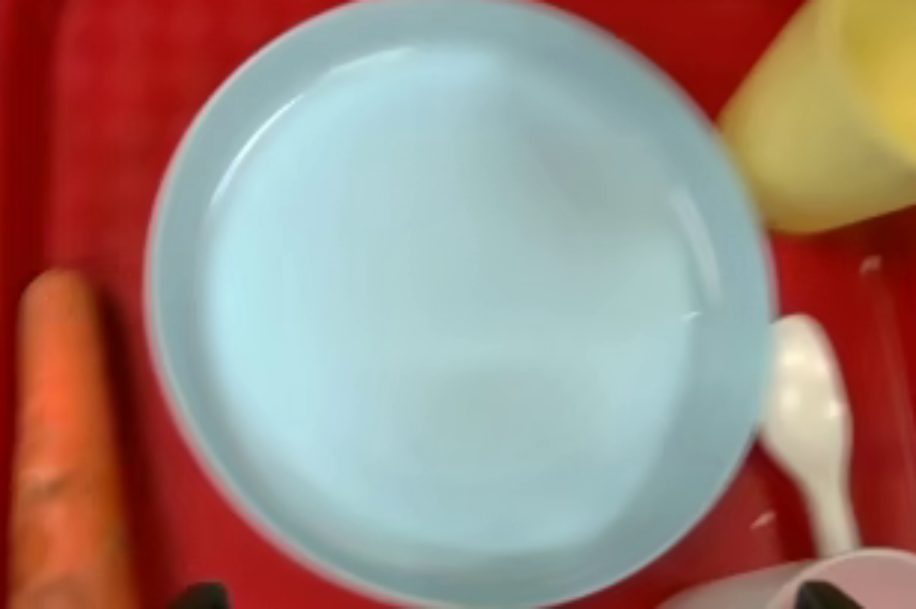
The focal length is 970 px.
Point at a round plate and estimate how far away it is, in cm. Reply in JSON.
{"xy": [456, 277], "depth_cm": 29.4}
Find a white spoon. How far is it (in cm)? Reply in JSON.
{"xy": [807, 408], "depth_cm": 30.7}
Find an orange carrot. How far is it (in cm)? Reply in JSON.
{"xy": [66, 580], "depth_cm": 22.2}
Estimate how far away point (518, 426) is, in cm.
28.8
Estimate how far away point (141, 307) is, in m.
0.268
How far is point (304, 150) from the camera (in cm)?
28.9
